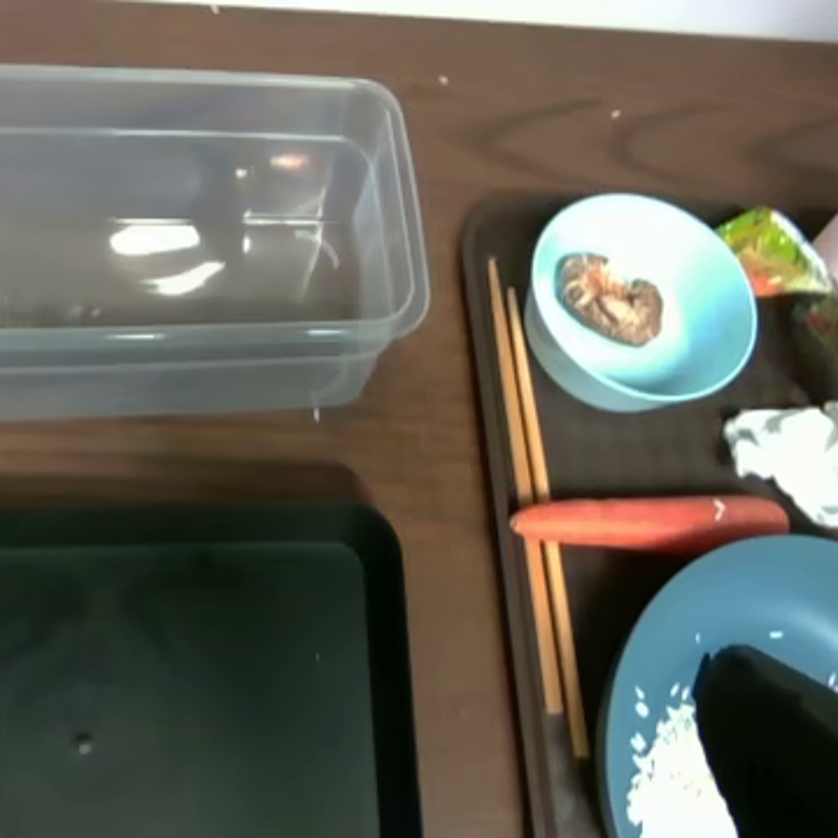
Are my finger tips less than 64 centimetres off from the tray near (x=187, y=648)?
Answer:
yes
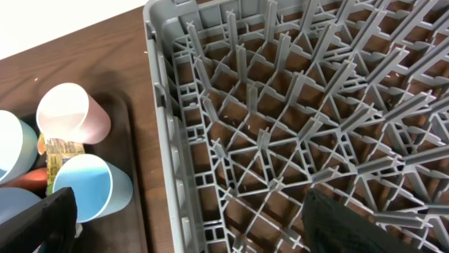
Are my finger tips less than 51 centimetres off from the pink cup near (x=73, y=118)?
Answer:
yes
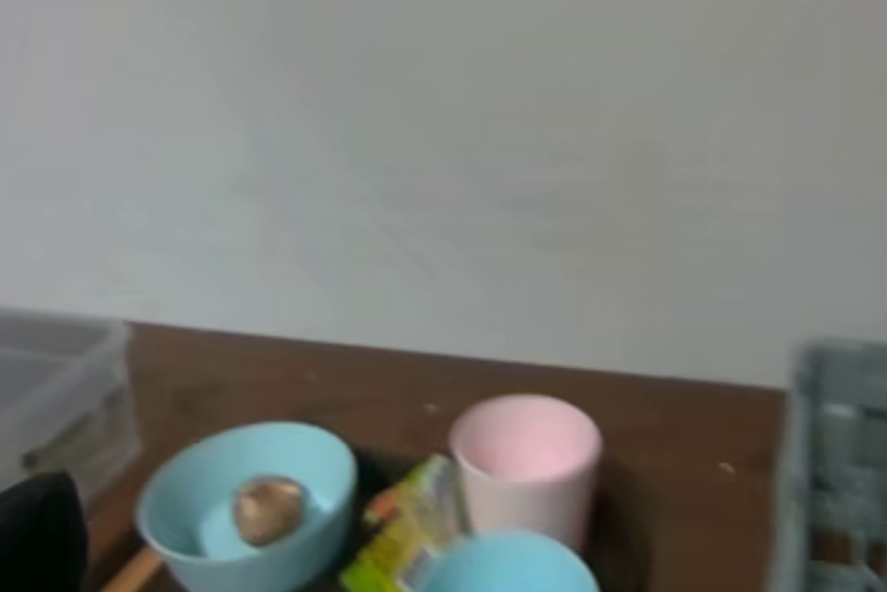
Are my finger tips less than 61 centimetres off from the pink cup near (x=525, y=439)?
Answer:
yes
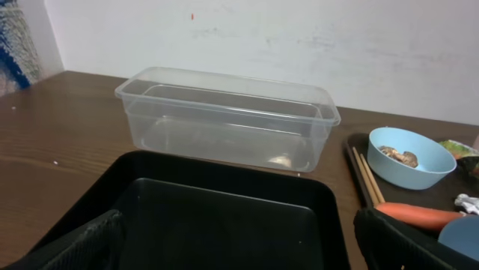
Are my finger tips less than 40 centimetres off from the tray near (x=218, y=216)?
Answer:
yes
